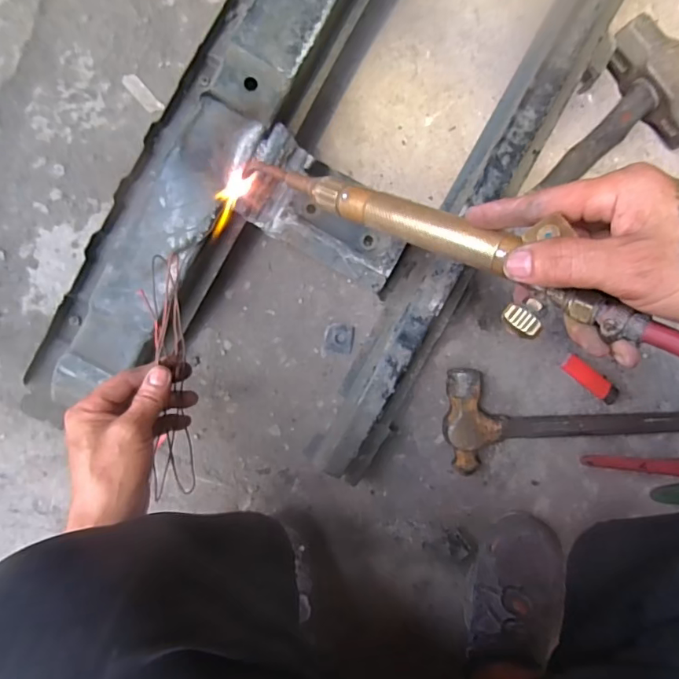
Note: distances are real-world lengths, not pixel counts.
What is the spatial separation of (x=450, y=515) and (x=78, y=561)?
492mm

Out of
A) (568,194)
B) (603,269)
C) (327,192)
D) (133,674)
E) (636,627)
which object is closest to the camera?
(133,674)

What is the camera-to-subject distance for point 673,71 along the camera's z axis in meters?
0.573

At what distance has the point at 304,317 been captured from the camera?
1.913 feet

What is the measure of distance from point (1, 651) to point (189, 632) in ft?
0.180

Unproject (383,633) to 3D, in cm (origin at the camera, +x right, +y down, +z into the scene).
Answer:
(4.9, 32.1, 53.8)

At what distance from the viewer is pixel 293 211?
20.18 inches

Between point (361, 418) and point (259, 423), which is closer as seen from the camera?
point (361, 418)

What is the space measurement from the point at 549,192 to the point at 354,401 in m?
0.308

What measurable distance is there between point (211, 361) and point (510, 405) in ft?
1.186

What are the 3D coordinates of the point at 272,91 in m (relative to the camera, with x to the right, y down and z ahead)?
(-0.067, -0.245, 0.487)

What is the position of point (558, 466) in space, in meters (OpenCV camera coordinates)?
(0.268, 0.156, 0.603)

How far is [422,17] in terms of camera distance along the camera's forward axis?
2.010 feet

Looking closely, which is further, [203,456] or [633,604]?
[203,456]

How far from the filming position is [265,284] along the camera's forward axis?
58.0cm

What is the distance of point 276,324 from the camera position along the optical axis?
0.581 m

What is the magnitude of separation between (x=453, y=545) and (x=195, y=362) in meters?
0.372

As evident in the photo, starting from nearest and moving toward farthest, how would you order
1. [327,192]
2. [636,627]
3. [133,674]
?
1. [133,674]
2. [636,627]
3. [327,192]

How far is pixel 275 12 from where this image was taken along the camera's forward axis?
18.87 inches

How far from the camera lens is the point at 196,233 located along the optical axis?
1.585ft

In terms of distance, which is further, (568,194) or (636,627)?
(636,627)

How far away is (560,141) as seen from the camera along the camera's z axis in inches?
24.34

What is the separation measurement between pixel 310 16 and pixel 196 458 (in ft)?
1.576
